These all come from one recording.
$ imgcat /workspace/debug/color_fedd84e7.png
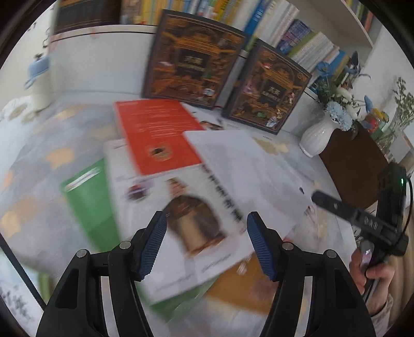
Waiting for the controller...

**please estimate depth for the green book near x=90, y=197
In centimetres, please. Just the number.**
16.4

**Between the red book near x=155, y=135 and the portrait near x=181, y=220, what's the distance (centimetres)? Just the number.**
14.6

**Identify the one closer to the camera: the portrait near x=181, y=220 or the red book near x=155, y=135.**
portrait

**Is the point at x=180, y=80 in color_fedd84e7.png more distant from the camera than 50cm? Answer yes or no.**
no

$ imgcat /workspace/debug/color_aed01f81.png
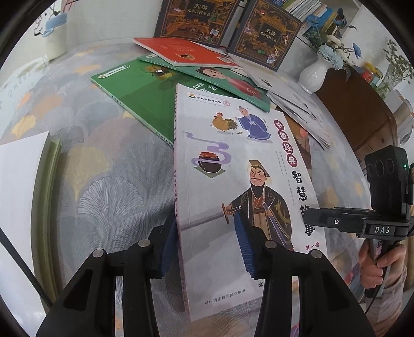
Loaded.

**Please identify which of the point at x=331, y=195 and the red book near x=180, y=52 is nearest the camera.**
point at x=331, y=195

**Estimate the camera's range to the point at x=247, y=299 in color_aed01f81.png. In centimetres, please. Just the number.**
9.8

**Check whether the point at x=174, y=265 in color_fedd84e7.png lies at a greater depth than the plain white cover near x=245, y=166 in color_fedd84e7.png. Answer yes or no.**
no

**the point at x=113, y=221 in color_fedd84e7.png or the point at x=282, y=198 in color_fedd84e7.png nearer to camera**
point at x=113, y=221 in color_fedd84e7.png

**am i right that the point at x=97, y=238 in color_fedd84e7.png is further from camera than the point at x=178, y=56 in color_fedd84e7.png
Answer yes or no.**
no

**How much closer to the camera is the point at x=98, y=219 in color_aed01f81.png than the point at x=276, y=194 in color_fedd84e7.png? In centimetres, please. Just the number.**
16.4

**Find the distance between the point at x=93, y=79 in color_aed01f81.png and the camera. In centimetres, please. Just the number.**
15.6

